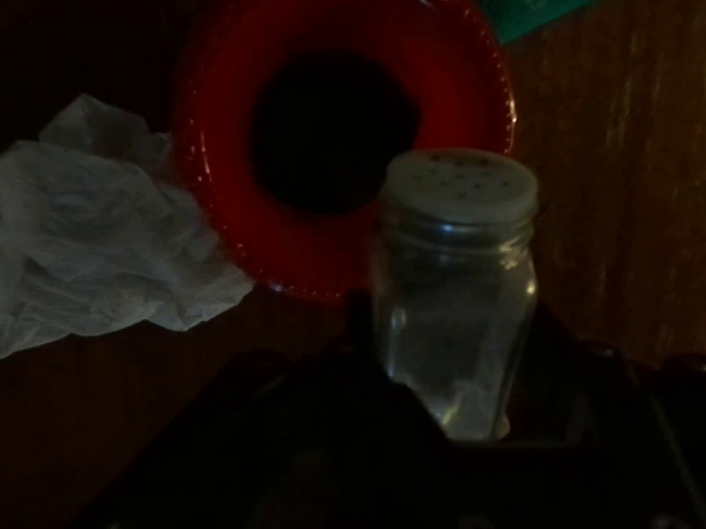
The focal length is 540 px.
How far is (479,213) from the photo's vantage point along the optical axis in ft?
0.429

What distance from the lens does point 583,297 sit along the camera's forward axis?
334mm

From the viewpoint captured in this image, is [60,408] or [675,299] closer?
[60,408]

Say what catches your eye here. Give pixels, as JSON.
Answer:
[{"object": "clear glass salt shaker", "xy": [452, 294]}]

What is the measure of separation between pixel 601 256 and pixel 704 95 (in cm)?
10.4

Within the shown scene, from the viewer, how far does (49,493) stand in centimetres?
30.1

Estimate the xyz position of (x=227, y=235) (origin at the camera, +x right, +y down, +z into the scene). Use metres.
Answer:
(-0.053, -0.012, 0.227)

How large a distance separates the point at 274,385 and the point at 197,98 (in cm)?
13.9

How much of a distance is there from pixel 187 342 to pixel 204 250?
2.26 inches

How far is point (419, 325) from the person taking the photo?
0.138 m

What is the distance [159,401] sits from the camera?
298 mm

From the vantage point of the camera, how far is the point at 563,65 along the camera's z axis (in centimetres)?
28.7

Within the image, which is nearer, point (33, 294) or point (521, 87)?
point (33, 294)

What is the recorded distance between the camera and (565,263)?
0.324 metres

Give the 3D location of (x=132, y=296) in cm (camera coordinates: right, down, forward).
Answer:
(-11.0, 1.6, 26.7)

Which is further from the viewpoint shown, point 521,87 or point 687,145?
point 687,145

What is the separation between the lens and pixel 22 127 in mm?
243

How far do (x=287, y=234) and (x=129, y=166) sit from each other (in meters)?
0.080
